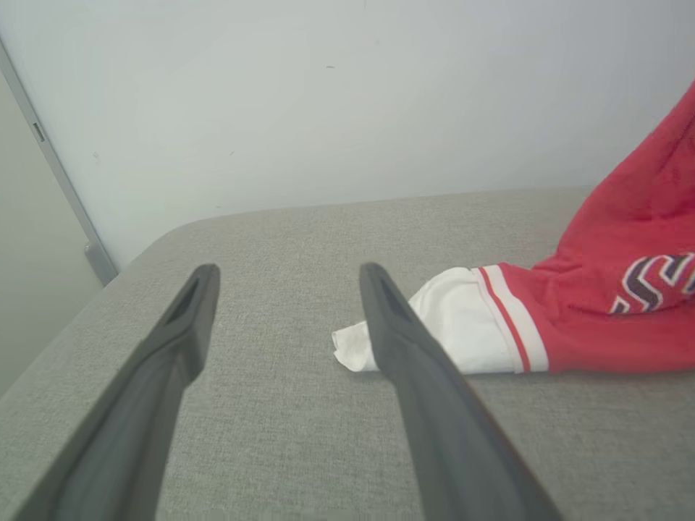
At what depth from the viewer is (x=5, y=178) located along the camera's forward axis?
567mm

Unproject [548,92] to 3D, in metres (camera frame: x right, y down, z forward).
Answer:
(0.309, -0.261, 0.574)

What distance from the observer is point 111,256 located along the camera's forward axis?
2.736ft

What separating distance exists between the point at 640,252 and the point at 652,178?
4.8 centimetres

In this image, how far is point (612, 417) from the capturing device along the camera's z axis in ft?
0.68

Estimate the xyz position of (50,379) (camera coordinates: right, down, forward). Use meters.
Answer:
(-0.259, 0.105, 0.278)

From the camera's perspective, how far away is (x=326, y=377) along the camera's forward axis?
245mm

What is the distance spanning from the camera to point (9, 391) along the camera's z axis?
0.947 feet

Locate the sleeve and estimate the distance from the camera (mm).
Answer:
(456, 325), 240 mm

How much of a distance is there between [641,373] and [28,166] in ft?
3.04

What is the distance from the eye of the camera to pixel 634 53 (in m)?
0.54

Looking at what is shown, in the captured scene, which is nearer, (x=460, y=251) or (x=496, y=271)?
(x=496, y=271)

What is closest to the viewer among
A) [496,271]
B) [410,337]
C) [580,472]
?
[410,337]

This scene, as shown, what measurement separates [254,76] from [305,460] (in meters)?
0.59

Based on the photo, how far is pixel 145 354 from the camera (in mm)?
68

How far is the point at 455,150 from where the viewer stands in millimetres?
633

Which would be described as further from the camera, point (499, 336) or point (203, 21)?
point (203, 21)

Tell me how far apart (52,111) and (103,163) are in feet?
0.45
